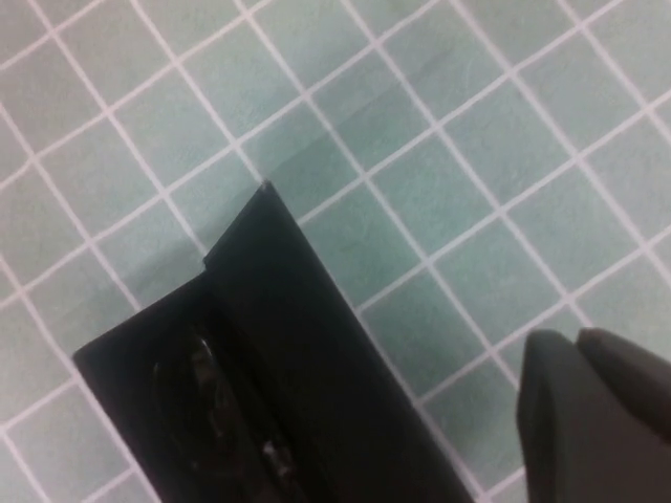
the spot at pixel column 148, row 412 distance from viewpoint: 254 mm
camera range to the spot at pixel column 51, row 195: 297 mm
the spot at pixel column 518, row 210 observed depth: 286 mm
